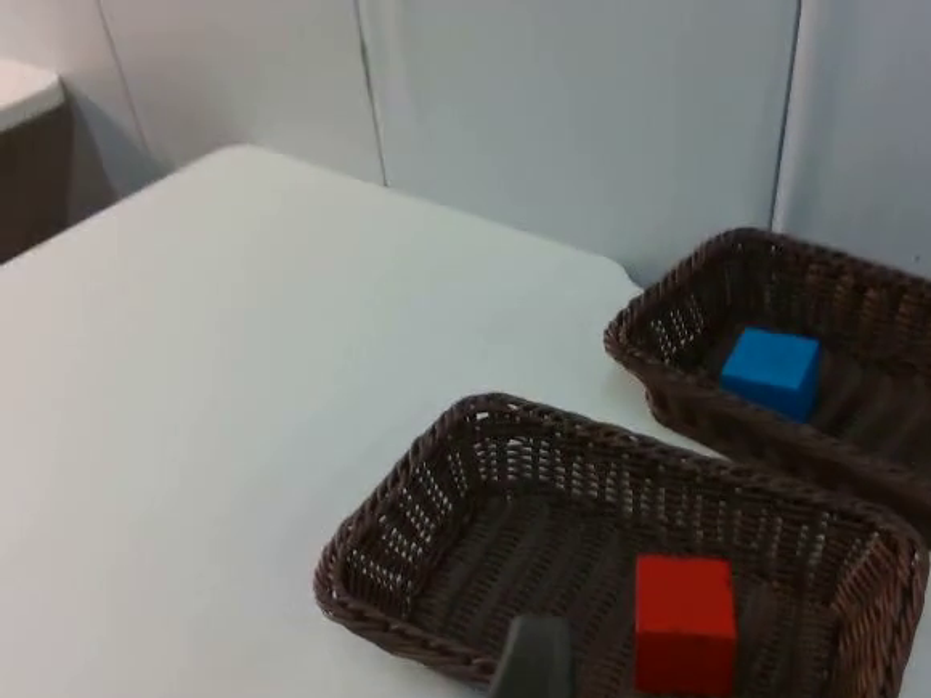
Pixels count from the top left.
From the image, the width of the red cube is estimated at 4.9 cm.
At full length, the red cube measures close to 7.0 cm.
